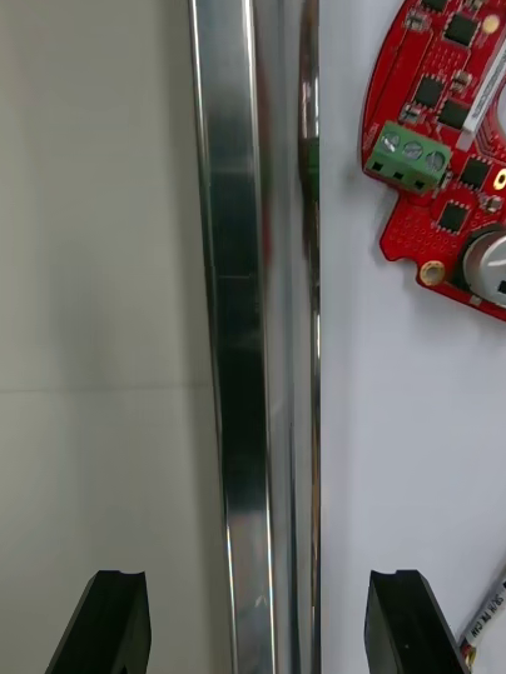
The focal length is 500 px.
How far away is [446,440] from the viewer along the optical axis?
0.136m

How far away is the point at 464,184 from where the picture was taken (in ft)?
0.367

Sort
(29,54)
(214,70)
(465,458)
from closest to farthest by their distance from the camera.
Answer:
(214,70) → (29,54) → (465,458)

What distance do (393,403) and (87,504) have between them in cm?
9.4

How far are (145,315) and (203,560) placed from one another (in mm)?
79

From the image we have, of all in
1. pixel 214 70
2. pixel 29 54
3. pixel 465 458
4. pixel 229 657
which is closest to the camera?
pixel 214 70

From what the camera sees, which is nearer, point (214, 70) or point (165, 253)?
point (214, 70)

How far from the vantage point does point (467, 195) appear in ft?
0.368

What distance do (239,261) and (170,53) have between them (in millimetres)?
54

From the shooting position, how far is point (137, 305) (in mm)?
128

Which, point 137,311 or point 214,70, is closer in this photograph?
point 214,70

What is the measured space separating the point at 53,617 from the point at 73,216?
129 millimetres

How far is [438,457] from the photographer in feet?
0.451

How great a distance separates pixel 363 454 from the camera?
13.7 cm

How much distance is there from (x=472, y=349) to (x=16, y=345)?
0.397 ft

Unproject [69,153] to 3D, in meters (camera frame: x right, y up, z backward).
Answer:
(-0.044, 0.044, -0.118)

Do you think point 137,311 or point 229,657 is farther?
point 229,657

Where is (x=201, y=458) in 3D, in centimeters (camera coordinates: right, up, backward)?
(-1.5, -3.5, -14.0)

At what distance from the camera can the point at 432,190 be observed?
0.372ft

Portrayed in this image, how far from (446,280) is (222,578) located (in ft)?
0.363

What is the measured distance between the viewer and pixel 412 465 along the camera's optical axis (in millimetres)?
138

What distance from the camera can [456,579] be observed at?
14.9 centimetres

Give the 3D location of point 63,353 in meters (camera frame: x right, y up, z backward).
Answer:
(-0.051, -0.004, -0.133)
